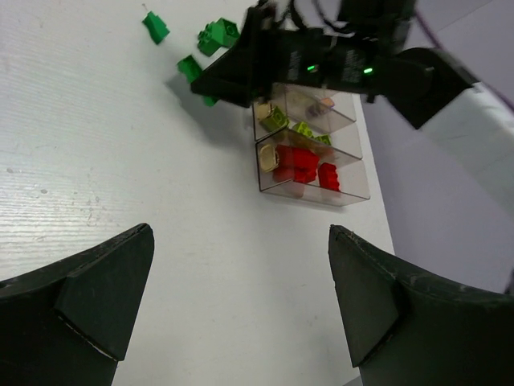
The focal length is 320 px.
[request] gripper stays still: does the bins at (309, 192) need to go right to line up with it?
[reply] nope
[request] Horizontally in the image, which side of the red bricks at (301, 161) is the gripper on?
[reply] left
